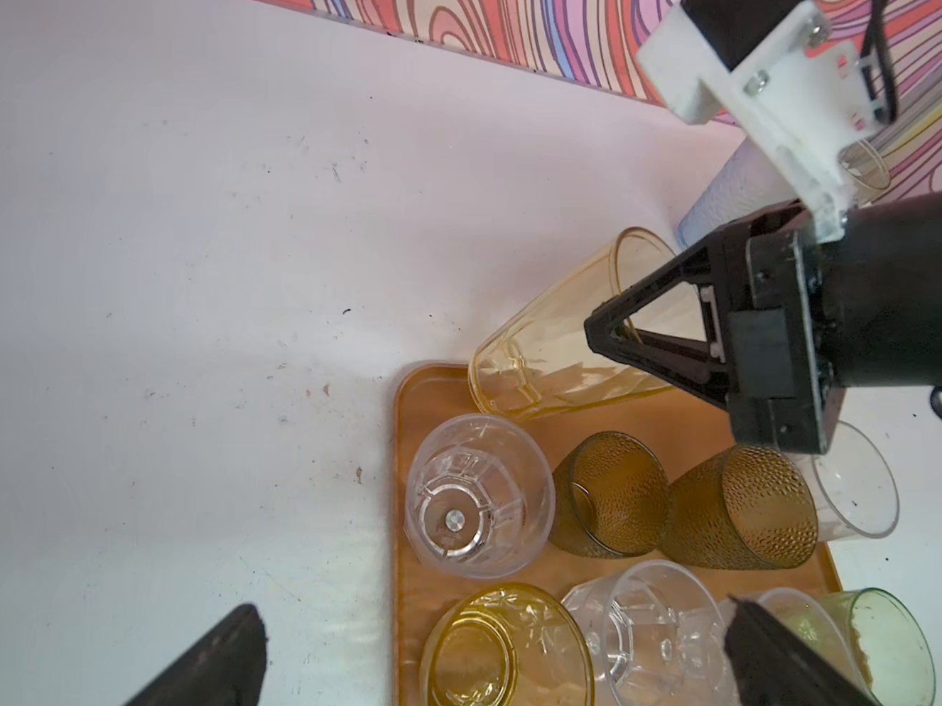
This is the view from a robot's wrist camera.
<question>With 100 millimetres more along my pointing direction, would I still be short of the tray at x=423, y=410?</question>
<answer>Yep</answer>
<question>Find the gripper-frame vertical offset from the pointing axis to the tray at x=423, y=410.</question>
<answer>Move 107 millimetres down.</answer>
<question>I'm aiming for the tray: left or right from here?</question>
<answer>For the tray, it's left.</answer>
